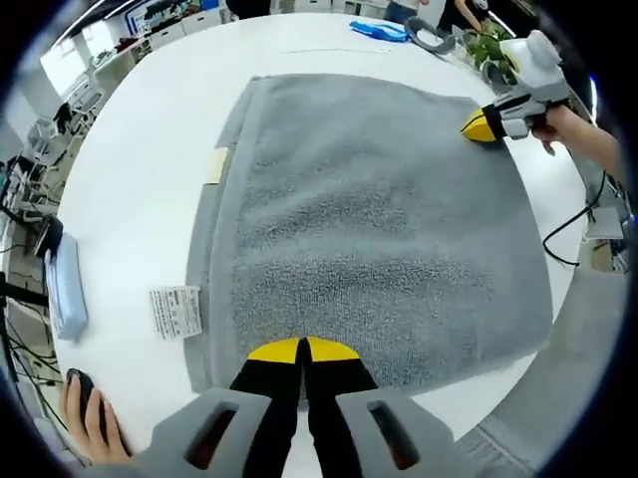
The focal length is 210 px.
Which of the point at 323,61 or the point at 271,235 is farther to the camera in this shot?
the point at 323,61

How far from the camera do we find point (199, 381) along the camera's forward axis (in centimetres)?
10.4

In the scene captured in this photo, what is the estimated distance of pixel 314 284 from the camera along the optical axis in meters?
0.125

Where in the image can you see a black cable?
(567,222)

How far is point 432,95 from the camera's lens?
8.08 inches

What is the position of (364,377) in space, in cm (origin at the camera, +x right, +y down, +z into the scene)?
(2.1, 5.3, 6.8)

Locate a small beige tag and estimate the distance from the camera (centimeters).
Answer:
(216, 164), 16.0 centimeters

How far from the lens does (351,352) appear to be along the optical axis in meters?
0.089

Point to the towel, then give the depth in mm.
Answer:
(439, 159), 163 mm

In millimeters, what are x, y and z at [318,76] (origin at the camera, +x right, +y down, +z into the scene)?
(9, -205, 201)

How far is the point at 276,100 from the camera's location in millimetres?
184

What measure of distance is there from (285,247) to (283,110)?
0.143 meters

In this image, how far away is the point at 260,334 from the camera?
0.376 feet

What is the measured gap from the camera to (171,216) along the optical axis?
145 mm

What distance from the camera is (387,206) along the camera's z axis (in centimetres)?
14.6

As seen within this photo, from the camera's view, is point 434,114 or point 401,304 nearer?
point 401,304

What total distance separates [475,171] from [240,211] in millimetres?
227

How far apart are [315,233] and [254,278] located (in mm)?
49

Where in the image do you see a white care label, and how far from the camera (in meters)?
(175, 312), 0.102 meters

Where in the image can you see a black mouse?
[86, 384]

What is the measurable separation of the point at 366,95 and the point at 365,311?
0.738 ft

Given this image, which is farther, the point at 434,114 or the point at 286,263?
the point at 434,114

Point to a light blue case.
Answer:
[68,284]
